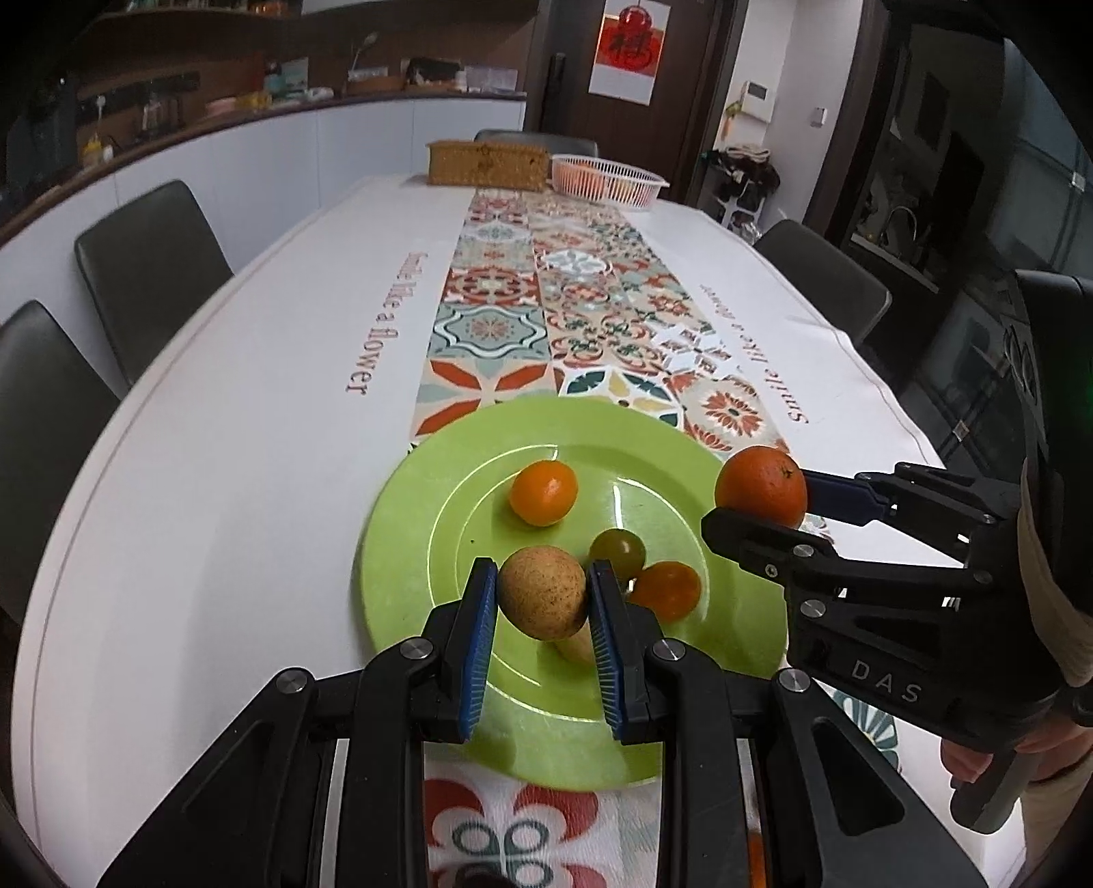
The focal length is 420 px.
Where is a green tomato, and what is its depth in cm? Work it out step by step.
Location: (618, 550)
Endpoints: (596, 535), (641, 569)
Size in the image = √((641 − 596)² + (569 − 535)²) = 56 px
Physical size ≈ 2.7 cm
Distance from the camera = focal length × physical size / size in the image = 420 × 2.7 / 56 = 20.2 cm
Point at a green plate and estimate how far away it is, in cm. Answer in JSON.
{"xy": [410, 505], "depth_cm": 20.1}
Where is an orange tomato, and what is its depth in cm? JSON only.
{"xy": [666, 591], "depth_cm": 17.7}
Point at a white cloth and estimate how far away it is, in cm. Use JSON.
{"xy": [239, 410], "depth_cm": 25.1}
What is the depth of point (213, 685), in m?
0.135
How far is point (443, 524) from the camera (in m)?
0.205
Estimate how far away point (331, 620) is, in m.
0.173
